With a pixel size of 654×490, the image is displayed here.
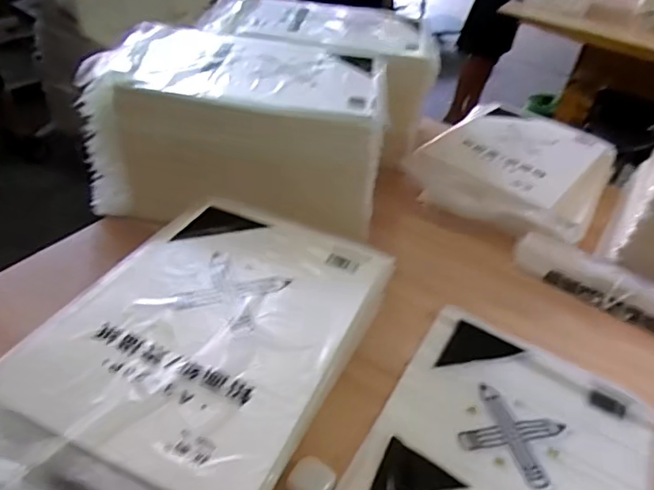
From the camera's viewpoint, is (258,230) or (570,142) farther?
(570,142)

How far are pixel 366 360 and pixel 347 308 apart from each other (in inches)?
5.54

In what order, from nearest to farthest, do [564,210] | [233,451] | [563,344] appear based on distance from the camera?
[233,451], [563,344], [564,210]

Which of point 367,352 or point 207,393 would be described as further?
point 367,352

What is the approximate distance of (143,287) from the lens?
2.158 feet

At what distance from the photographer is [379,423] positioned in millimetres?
693

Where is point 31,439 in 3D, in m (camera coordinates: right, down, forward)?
(-0.279, 0.184, 0.493)

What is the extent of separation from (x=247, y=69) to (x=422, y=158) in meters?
0.477

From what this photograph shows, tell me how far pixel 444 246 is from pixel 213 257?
0.489 m

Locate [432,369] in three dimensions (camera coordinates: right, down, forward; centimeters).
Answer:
(15.9, 18.8, 78.7)

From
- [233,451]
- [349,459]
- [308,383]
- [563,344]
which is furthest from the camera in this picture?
[563,344]

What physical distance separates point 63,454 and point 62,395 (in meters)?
0.066

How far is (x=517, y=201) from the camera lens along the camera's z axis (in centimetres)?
107.7

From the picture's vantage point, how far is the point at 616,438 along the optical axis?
724mm

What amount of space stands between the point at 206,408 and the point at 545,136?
1118mm

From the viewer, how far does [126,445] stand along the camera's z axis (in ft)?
1.624

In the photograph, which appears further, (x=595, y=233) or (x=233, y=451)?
(x=595, y=233)

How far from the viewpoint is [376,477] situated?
61.4 centimetres

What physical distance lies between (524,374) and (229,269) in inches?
18.42

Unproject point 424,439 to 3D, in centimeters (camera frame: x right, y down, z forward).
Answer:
(12.7, 25.3, 68.2)

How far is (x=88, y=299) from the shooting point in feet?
2.089

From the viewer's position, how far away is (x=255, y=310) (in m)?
0.659

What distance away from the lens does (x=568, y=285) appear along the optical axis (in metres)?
0.972
